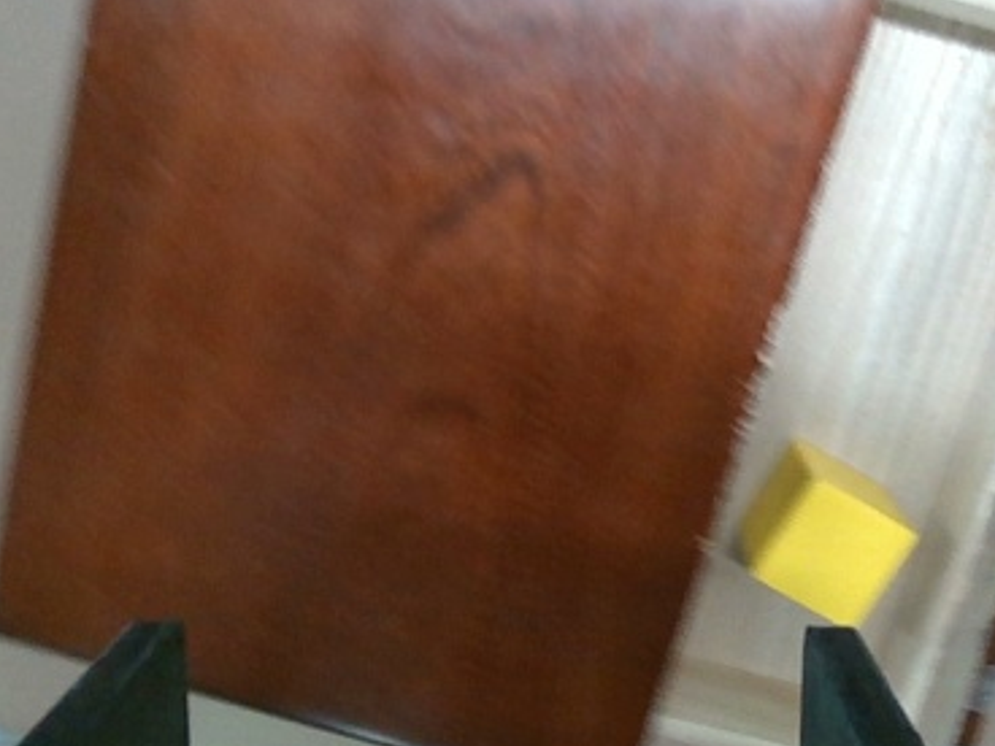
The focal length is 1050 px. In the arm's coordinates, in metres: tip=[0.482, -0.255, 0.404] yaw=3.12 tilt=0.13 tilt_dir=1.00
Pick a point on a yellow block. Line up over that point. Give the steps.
Yellow block: pixel (826, 536)
Going straight down, the gripper lands at: (570, 321)
Offset right in the picture: about 0.096 m
Offset up in the picture: about -0.097 m
Picture right, in the arm's axes = (cos(yaw), sin(yaw)) = (cos(3.12), sin(3.12)) = (-1.000, 0.022)
Picture up, in the arm's axes = (-sin(yaw), cos(yaw)) = (-0.022, -1.000)
Move = offset right * picture right + offset up * picture up = 0.096 * (-1.000, 0.022) + (-0.097) * (-0.022, -1.000) = (-0.094, 0.099) m
Target = tip + move = (0.482, -0.255) + (-0.094, 0.099) = (0.388, -0.156) m
Distance to move = sqrt((-0.094)^2 + 0.099^2) = 0.137 m
Lined up already (within 0.02 m)? 0.137 >= 0.02, so no
